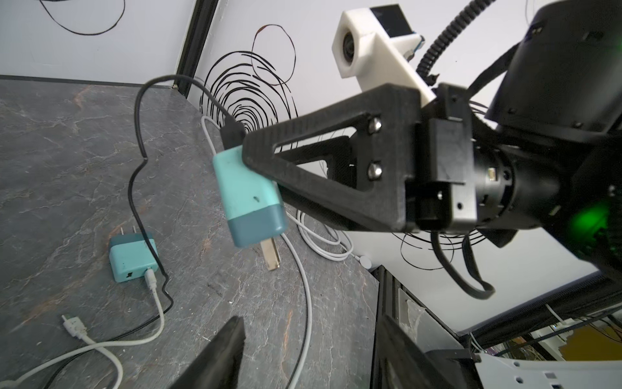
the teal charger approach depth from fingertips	31 mm.
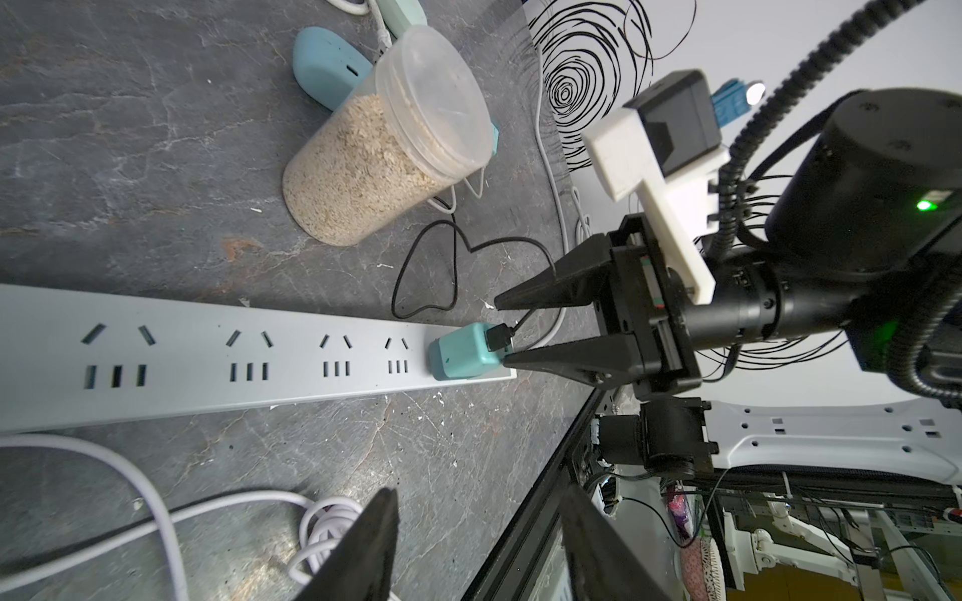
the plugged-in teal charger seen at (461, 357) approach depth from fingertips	124 mm.
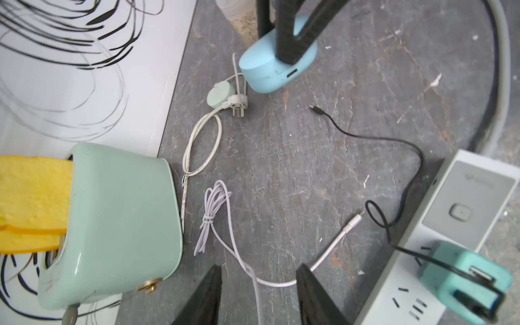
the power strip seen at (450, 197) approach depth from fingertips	74 mm.
